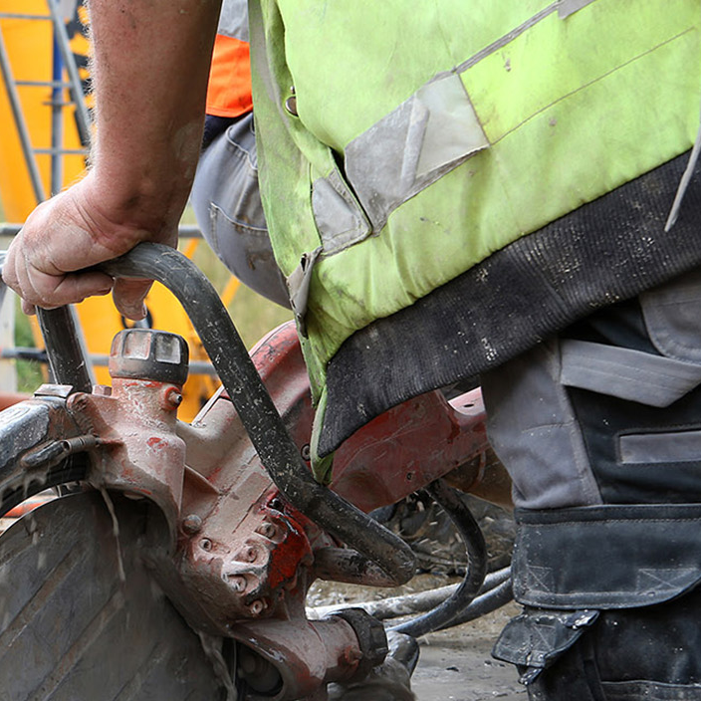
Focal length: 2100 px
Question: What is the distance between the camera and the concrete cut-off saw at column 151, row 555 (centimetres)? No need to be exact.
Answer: ~173 centimeters

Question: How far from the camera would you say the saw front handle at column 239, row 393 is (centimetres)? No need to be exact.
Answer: ~164 centimeters

